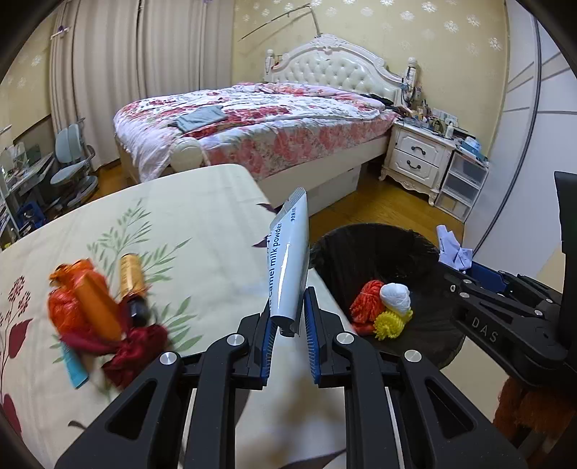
Looking through the camera, point [299, 93] is about 148 centimetres away.
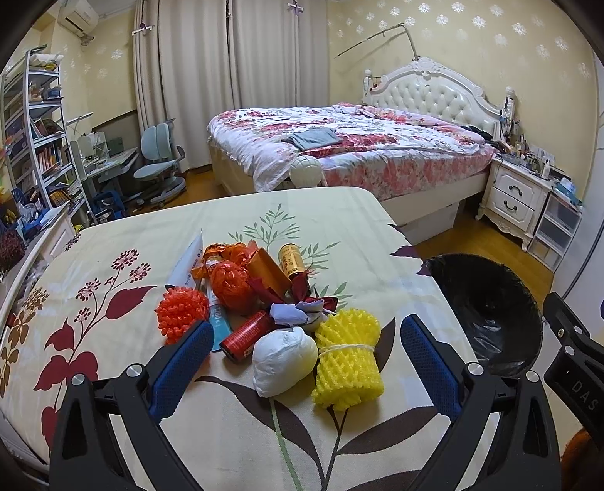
Looking through the camera, point [355, 444] is about 12 centimetres away.
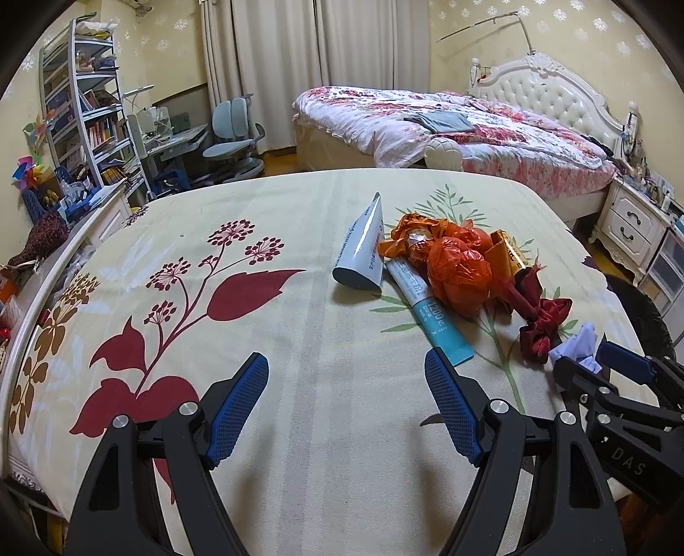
Looking through the camera, point [305, 360] is about 16 centimetres away.
